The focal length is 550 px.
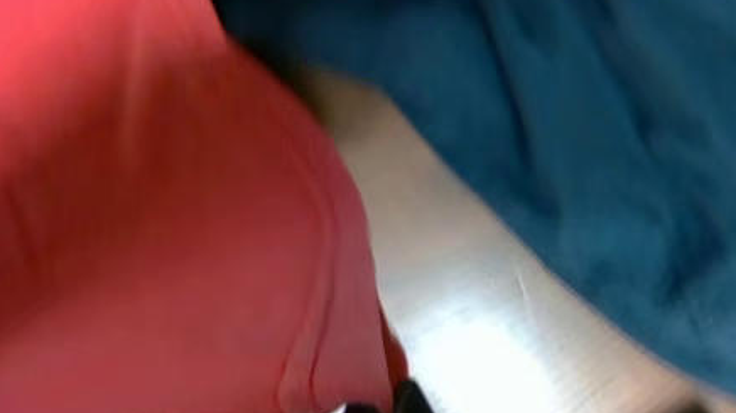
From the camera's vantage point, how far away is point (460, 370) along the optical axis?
0.29 meters

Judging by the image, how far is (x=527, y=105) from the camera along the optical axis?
0.21 metres

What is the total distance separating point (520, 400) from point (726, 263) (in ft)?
0.42

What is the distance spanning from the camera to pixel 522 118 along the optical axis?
213mm

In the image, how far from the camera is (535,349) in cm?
28.6

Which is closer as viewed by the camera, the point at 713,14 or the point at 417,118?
the point at 713,14

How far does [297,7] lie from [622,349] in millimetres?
236

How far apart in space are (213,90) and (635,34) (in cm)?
16.9

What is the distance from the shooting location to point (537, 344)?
0.28 m

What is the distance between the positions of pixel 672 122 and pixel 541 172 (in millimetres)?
53

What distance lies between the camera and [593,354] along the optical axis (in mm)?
287

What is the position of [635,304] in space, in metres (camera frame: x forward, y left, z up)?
(0.243, -0.121, -0.044)

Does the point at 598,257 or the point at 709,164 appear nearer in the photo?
the point at 709,164

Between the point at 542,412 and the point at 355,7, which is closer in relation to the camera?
the point at 355,7

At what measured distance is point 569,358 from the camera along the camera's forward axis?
0.29 meters

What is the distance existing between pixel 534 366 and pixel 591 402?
4.1 cm

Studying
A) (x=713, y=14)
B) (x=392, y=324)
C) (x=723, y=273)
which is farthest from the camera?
(x=392, y=324)

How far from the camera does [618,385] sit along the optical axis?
0.29 m

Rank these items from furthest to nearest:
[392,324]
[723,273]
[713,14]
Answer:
[392,324]
[723,273]
[713,14]

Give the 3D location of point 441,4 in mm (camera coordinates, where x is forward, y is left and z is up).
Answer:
(213, -29, 78)

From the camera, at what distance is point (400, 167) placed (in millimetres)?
260

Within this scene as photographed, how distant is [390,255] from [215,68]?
118mm

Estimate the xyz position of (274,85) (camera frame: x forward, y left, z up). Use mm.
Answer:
(244, 41, 53)
